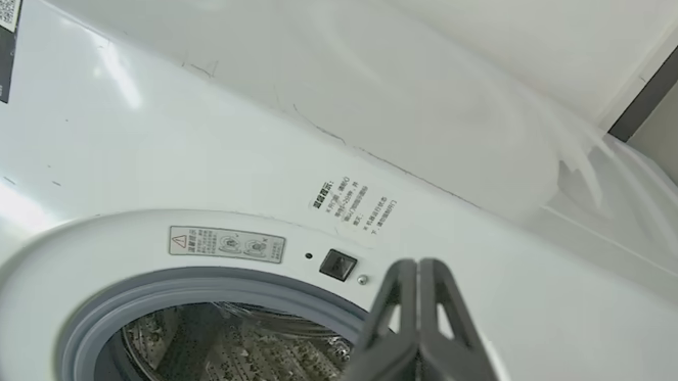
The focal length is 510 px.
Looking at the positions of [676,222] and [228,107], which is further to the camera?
[676,222]

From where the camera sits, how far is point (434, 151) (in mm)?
368

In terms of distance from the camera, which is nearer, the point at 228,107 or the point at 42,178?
the point at 228,107

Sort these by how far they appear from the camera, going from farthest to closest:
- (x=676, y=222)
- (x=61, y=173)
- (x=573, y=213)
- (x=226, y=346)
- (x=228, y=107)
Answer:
1. (x=226, y=346)
2. (x=676, y=222)
3. (x=573, y=213)
4. (x=61, y=173)
5. (x=228, y=107)

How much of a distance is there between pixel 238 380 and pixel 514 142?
23.26 inches

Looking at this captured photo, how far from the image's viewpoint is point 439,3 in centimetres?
85.1

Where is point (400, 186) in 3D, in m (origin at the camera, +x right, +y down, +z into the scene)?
(0.039, -0.003, 0.320)

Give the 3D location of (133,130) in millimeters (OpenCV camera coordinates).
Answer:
(-120, -35, 324)

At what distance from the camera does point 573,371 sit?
0.386 m

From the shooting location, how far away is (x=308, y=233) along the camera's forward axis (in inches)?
14.52

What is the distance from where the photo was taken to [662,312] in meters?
0.347

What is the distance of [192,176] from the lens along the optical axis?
33.3cm

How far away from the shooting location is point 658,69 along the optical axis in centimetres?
82.8

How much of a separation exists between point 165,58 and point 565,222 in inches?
11.70

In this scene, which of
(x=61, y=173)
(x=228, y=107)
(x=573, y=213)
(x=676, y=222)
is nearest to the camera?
(x=228, y=107)

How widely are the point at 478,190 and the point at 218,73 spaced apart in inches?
7.16

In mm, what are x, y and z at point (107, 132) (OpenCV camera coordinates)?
(-136, -34, 327)

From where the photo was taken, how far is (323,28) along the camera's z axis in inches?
19.52

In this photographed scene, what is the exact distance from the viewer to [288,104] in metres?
0.319

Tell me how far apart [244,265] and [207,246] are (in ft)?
0.099

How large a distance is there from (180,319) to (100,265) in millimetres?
485

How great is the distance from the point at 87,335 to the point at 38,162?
173 millimetres

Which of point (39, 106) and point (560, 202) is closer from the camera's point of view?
point (39, 106)
